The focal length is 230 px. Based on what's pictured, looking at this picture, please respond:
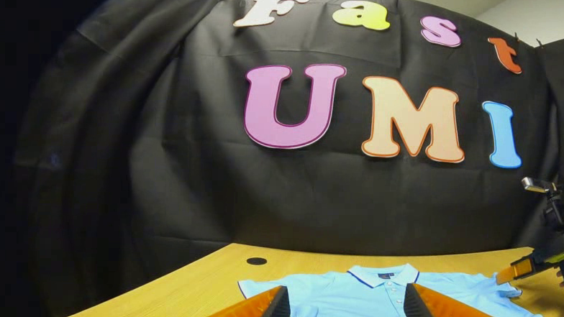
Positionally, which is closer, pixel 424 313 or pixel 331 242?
pixel 424 313

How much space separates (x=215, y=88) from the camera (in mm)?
743

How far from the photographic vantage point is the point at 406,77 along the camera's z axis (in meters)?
0.623

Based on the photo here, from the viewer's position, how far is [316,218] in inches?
24.09

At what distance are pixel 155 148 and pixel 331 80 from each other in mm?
649

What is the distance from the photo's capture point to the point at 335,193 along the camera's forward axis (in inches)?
23.97

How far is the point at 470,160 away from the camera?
0.529 m

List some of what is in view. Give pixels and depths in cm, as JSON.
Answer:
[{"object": "wooden desk", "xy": [192, 287], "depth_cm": 36.6}]

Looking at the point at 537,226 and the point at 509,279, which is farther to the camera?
the point at 537,226

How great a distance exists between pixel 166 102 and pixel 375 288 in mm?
929

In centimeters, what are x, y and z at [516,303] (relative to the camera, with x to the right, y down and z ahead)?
(38.9, 28.3, 15.5)

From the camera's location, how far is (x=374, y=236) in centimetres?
56.8

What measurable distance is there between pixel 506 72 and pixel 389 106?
2.000 feet

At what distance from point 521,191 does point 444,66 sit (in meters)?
0.582

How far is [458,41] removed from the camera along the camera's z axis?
609mm

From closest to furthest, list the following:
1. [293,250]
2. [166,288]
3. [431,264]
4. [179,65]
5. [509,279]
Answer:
[509,279] → [166,288] → [431,264] → [293,250] → [179,65]

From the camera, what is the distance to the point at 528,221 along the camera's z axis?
42.2 cm

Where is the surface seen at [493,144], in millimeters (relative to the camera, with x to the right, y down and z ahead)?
(669, -89, 513)
